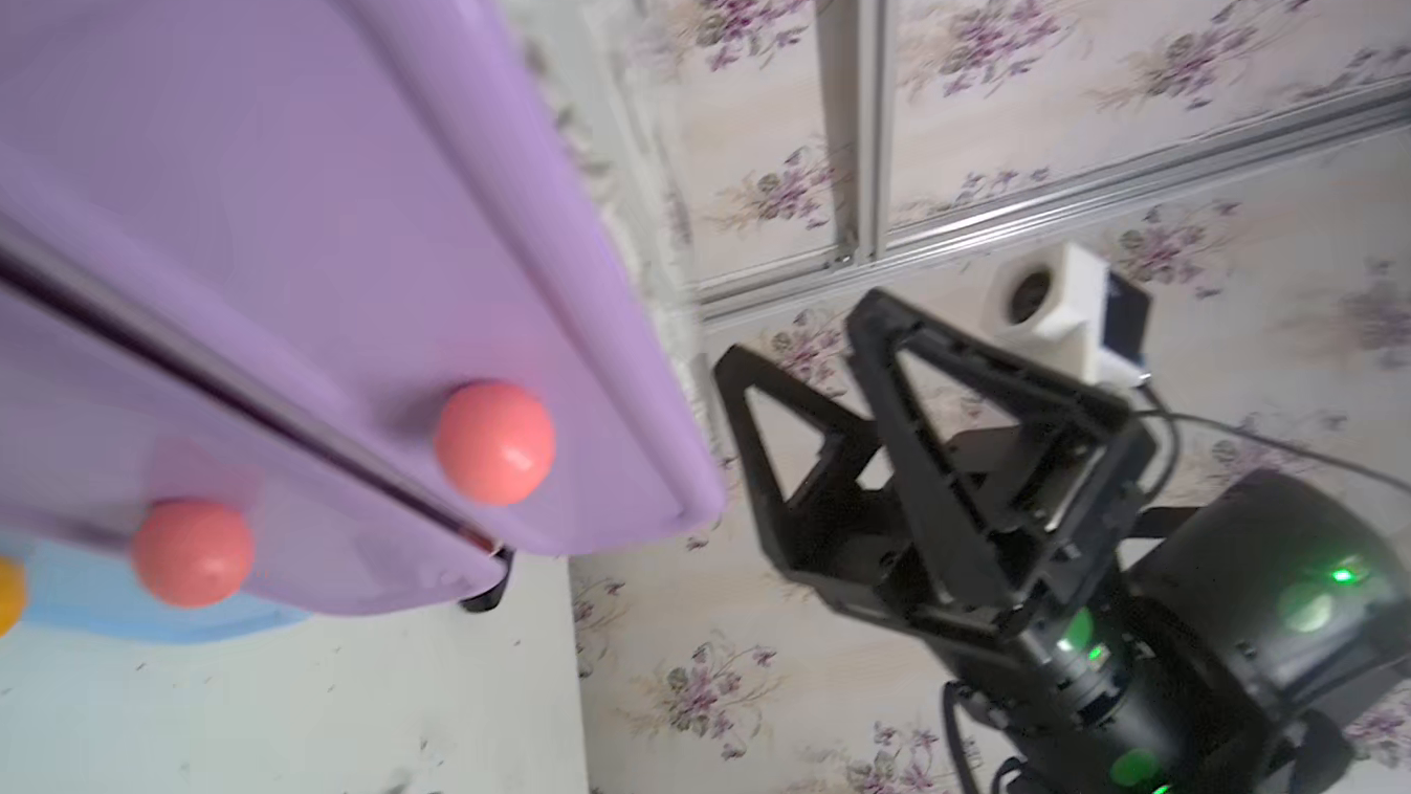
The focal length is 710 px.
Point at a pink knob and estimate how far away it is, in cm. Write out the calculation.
Pixel: (494, 432)
Endpoints: (494, 382), (494, 505)
Size in the image = 505 - 382 = 123 px
Real size ≈ 2.2 cm
Depth = focal length * real size / size in the image = 710 * 2.2 / 123 = 12.7 cm
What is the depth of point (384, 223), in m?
0.09
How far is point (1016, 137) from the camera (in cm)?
71.3
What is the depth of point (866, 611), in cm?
25.6
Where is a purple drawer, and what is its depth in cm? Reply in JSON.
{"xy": [208, 69], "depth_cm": 7.2}
